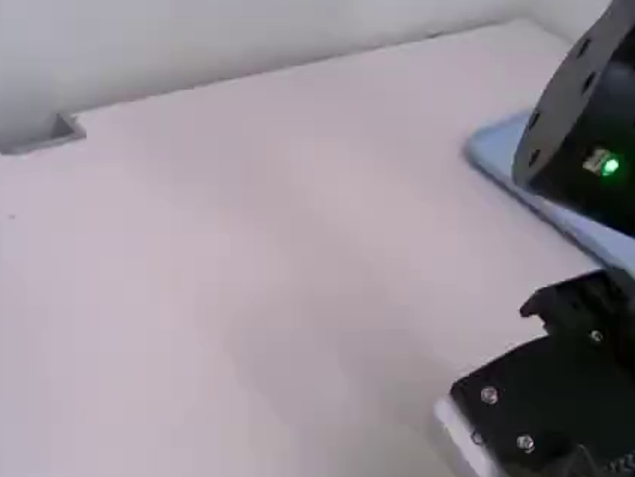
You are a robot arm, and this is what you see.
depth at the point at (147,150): 0.455 m.
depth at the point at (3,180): 0.386 m.
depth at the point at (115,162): 0.434 m.
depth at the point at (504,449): 0.200 m.
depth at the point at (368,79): 0.654 m.
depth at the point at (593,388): 0.218 m.
